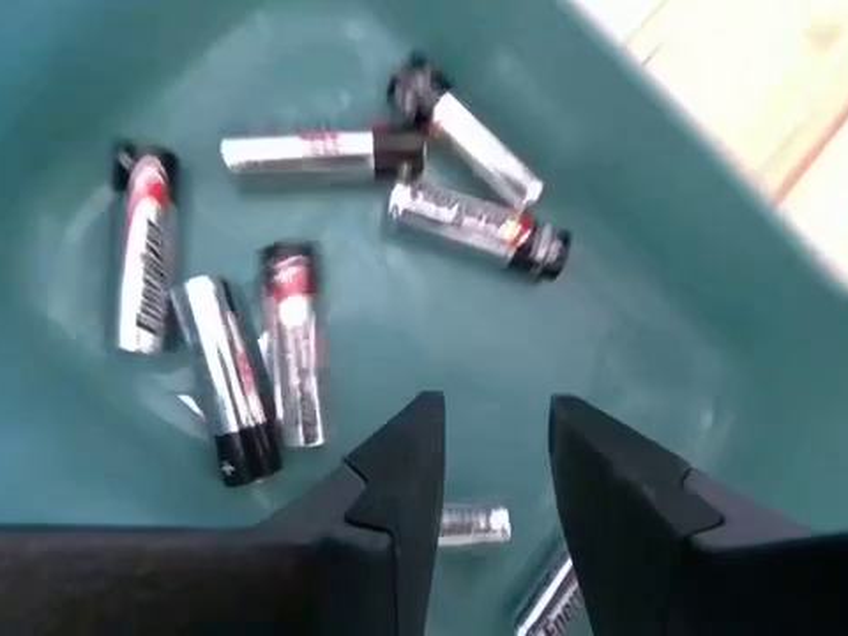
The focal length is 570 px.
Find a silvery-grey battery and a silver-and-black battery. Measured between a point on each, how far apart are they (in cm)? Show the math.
Silvery-grey battery: pixel (421, 96), depth: about 14.3 cm
Silver-and-black battery: pixel (237, 412), depth: about 13.0 cm
Offset in the image plane: about 8.7 cm
Depth offset = 14.3 - 13.0 = 1.3 cm
Straight-line distance = sqrt(offset in the image plane^2 + depth offset^2) = sqrt(8.7^2 + 1.3^2) = 8.8 cm
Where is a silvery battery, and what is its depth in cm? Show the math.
Position in the image: (143, 166)
Edges: (144, 151), (144, 352)
Apparent size = 352 - 151 = 201 px
Real size: about 4.6 cm
Distance from the camera = focal length * real size / apparent size = 570 * 4.6 / 201 = 13.0 cm
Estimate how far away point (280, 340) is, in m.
0.14
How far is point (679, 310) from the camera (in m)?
0.16
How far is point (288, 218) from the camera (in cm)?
14.3
